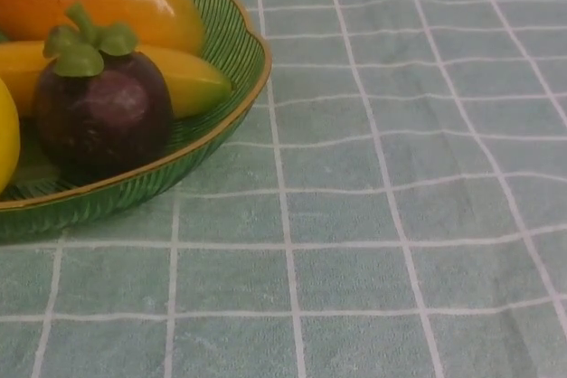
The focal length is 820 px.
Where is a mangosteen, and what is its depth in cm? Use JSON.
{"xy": [103, 111], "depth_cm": 33.9}
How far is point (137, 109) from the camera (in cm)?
34.3
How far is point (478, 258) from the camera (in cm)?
33.2
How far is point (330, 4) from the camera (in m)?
0.517
